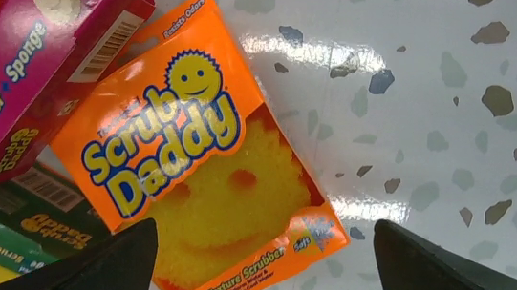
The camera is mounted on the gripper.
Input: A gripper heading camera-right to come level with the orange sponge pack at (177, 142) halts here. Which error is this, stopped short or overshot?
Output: overshot
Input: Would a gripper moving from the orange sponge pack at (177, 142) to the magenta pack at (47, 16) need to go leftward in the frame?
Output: yes
